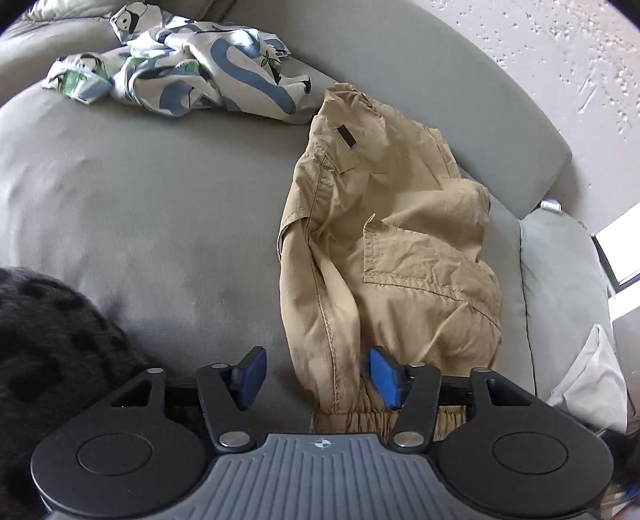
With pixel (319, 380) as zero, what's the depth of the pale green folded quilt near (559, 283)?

I don't see the pale green folded quilt anywhere in the frame.

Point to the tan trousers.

(384, 256)

